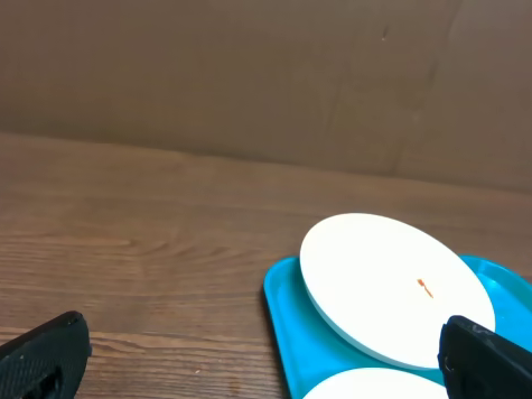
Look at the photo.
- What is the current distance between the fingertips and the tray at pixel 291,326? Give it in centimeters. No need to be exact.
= 23
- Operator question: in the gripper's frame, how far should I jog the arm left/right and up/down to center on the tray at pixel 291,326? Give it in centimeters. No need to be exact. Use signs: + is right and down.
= 2, 16
